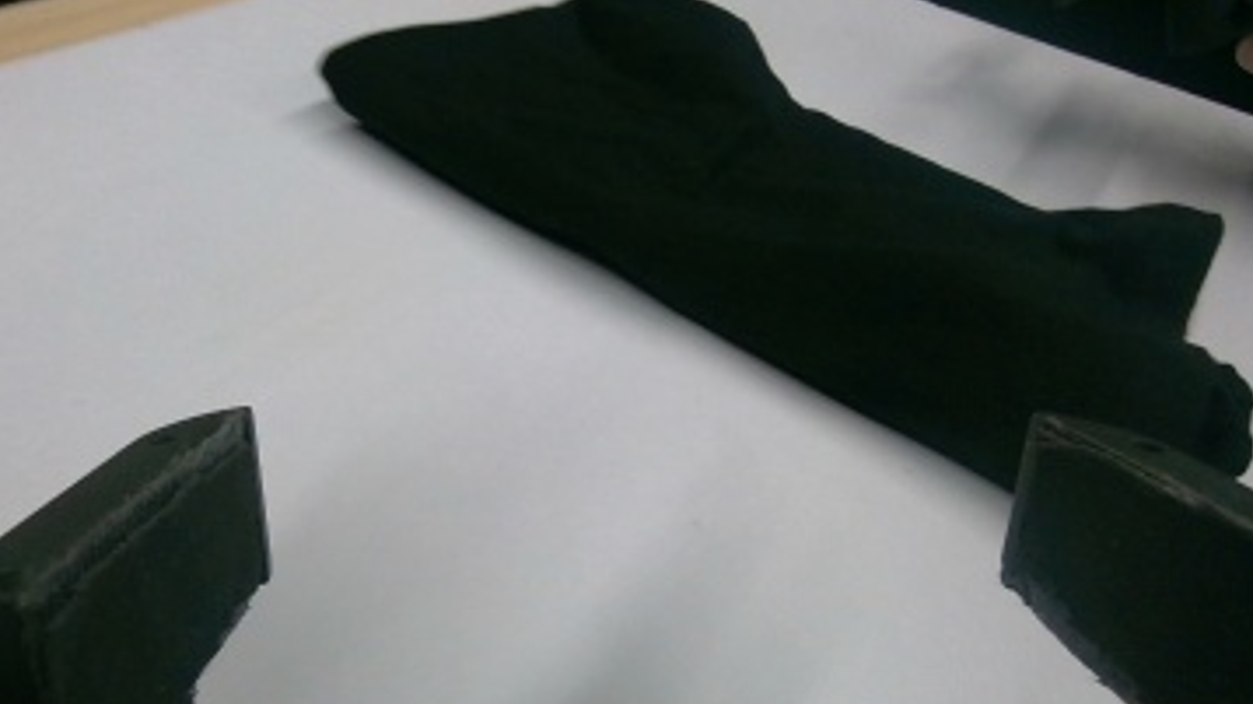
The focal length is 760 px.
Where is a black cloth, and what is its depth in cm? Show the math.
Location: (967, 309)
Endpoints: (367, 39), (1247, 410)
Span in the image = √((1247 − 367)² + (410 − 39)²) = 955 px
Real span ≈ 33.2 cm
Distance from the camera = focal length × real span ÷ span in the image = 760 × 33.2 ÷ 955 = 26.4 cm
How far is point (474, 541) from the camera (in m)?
0.191
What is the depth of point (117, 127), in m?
0.289
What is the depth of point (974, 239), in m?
0.300
